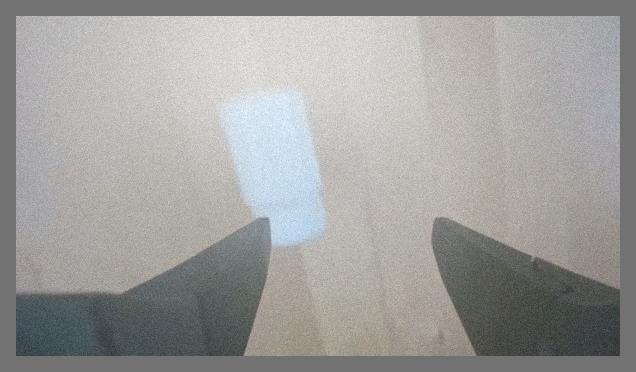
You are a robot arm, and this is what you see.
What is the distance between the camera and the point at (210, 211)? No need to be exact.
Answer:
About 170 mm.
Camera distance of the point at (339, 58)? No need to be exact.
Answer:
About 167 mm.
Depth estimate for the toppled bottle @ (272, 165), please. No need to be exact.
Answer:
About 154 mm.
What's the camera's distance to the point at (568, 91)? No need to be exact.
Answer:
About 195 mm.
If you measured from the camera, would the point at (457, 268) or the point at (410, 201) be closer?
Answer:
The point at (457, 268).
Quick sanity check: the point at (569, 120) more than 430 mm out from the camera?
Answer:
No.
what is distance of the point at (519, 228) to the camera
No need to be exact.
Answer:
About 207 mm.
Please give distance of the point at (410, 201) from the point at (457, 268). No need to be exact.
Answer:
About 103 mm.
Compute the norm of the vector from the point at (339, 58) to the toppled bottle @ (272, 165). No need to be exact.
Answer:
About 70 mm.
